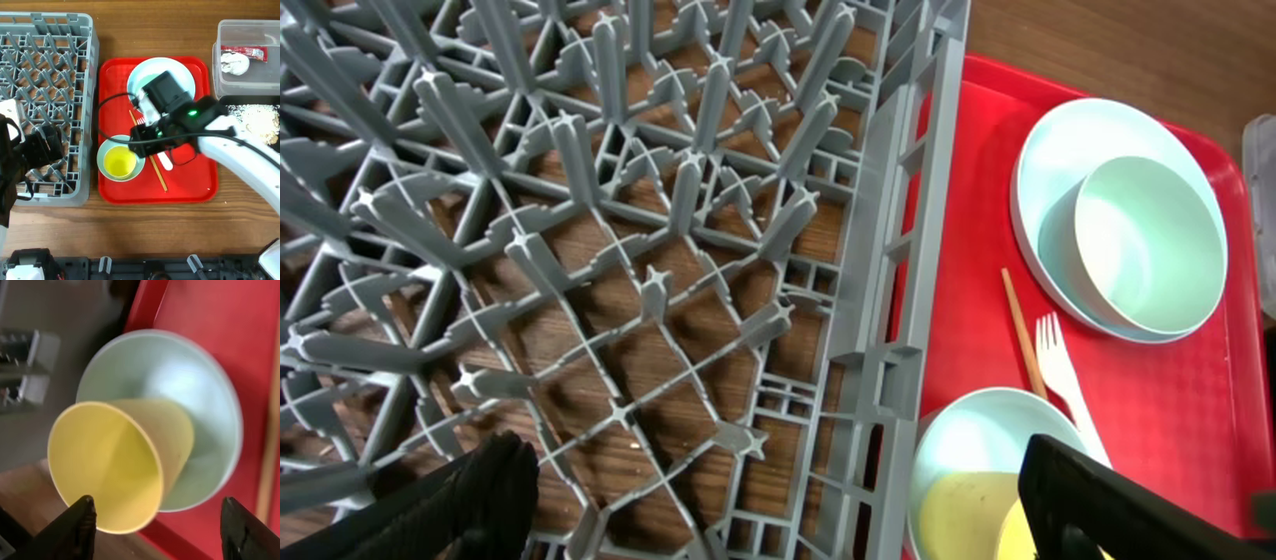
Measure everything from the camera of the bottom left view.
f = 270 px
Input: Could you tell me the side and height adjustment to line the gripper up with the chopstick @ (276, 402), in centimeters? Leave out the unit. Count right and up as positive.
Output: 7.9, 0.0
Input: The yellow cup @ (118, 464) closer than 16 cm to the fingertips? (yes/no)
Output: yes
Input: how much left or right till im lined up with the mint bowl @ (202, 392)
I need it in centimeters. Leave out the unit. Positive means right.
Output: 3.2
